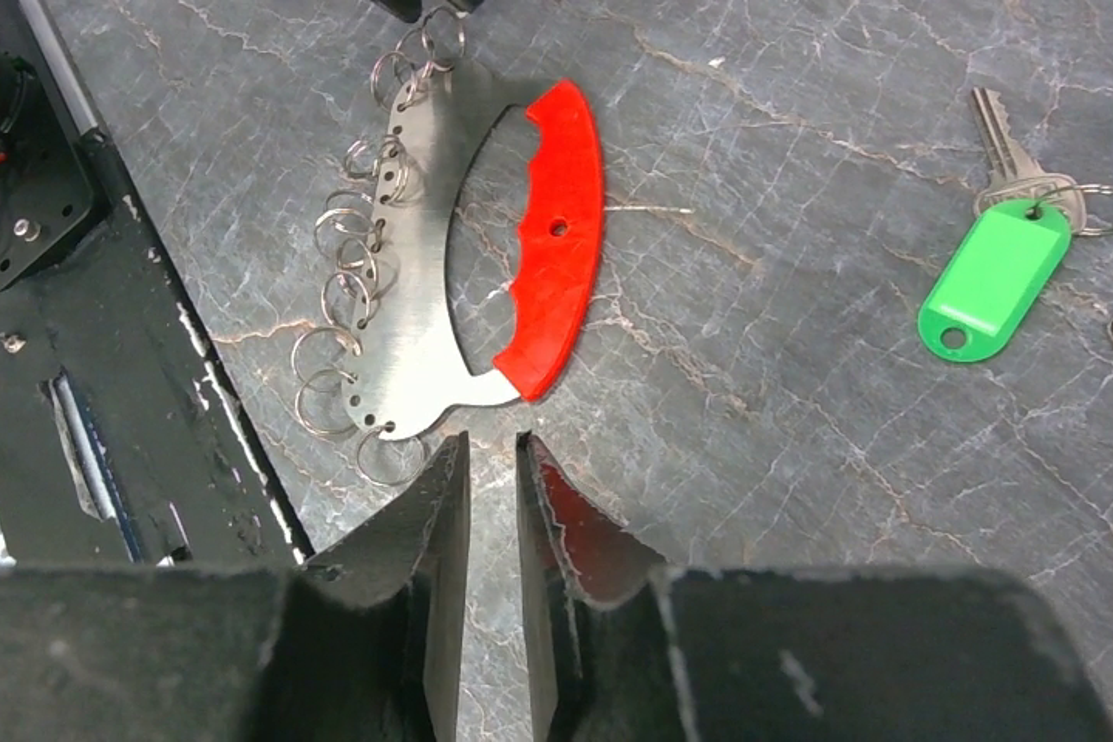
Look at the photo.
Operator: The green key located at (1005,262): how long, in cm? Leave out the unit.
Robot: 5.0
